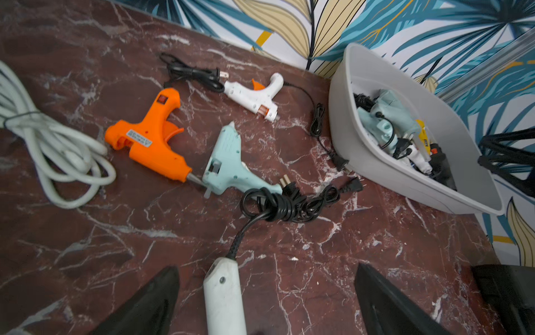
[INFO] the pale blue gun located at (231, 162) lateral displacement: 0.051 m left
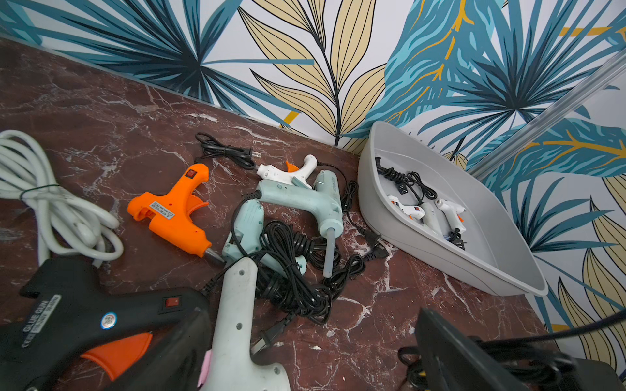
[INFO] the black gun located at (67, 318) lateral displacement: 0.194 m left
